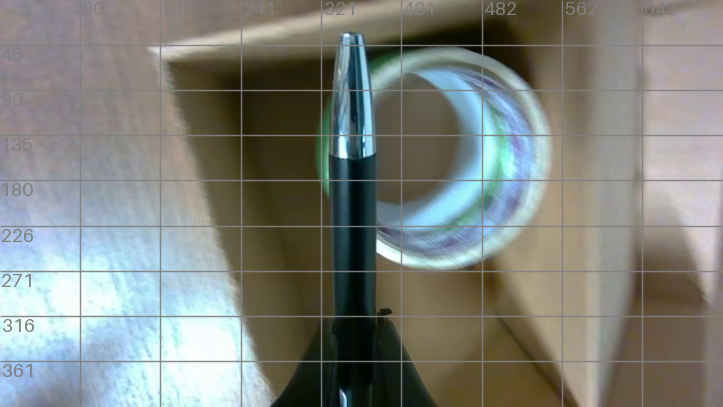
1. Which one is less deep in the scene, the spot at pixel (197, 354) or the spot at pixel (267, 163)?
spot at pixel (267, 163)
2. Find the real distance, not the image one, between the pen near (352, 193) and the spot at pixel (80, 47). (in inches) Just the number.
8.4
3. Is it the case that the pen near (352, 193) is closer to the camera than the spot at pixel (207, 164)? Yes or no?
yes
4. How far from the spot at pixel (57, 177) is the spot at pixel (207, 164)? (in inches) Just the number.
5.3
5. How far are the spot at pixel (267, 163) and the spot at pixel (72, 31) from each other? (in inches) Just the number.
4.9
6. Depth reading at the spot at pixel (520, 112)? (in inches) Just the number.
5.8
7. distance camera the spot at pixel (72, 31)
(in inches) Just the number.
7.7
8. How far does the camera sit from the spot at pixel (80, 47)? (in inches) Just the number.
7.8
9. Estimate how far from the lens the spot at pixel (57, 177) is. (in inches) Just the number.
8.5
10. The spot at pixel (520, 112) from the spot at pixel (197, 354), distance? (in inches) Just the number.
9.9
